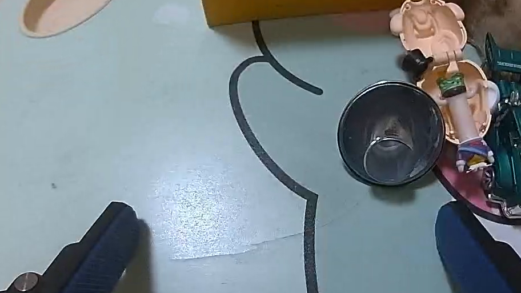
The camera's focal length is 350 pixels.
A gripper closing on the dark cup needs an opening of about 0.036 m.
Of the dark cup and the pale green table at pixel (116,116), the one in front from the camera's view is the dark cup.
